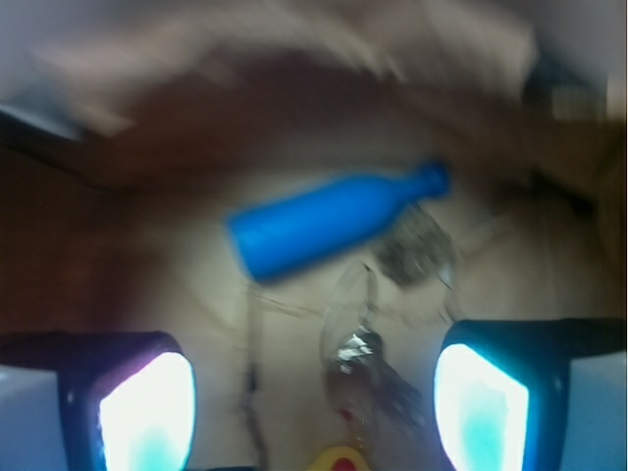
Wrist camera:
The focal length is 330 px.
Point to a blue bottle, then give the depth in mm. (335, 223), 146 mm
